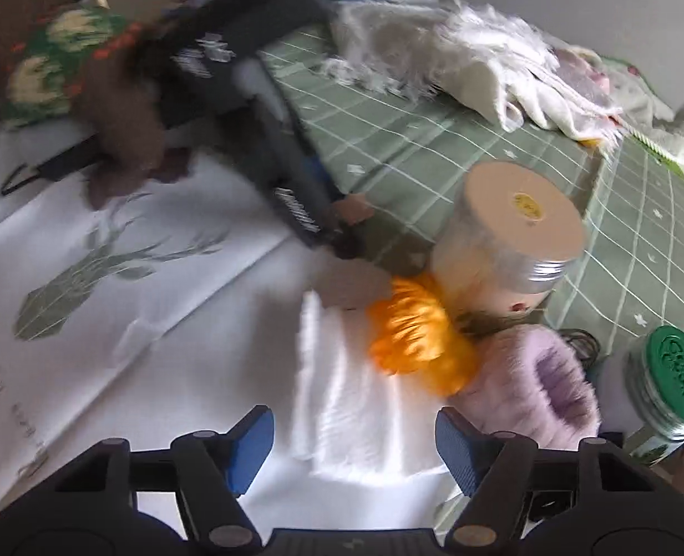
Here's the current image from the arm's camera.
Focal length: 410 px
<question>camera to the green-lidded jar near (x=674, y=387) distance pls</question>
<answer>around 6.8 in</answer>
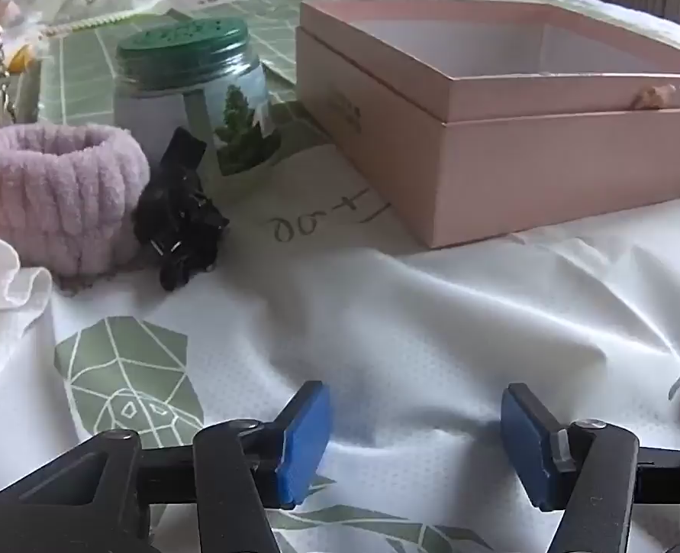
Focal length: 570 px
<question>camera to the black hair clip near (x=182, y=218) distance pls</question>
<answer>around 8.3 in</answer>
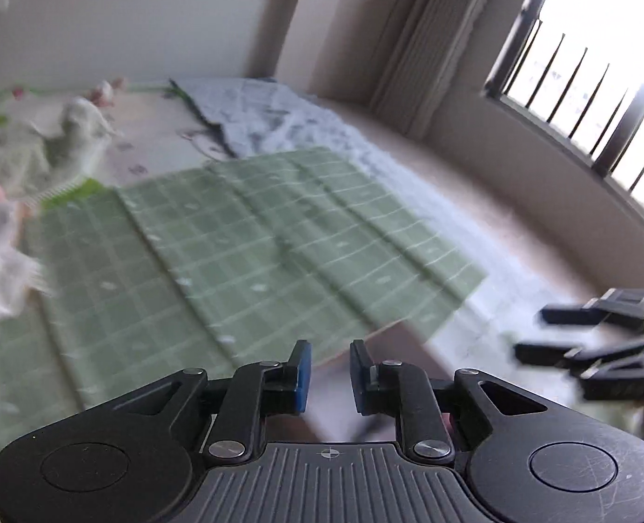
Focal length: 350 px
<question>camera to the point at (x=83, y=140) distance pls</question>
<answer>around 20.5 in</answer>
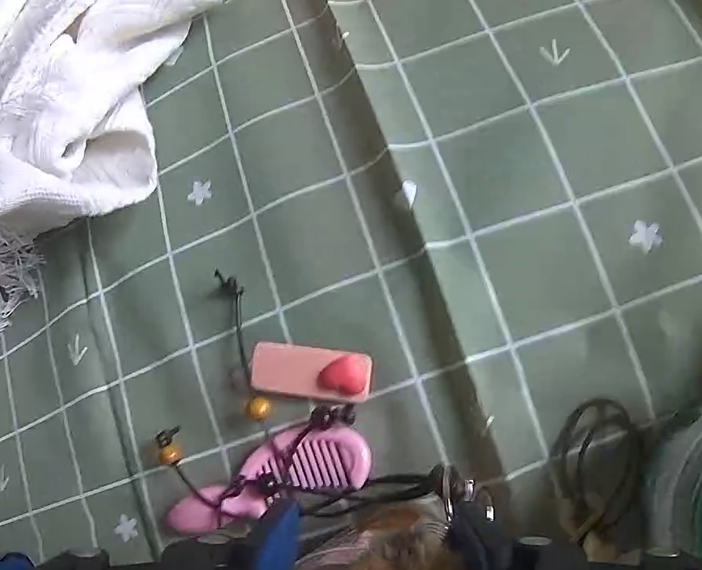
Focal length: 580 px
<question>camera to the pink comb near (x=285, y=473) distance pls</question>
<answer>around 9.5 in</answer>
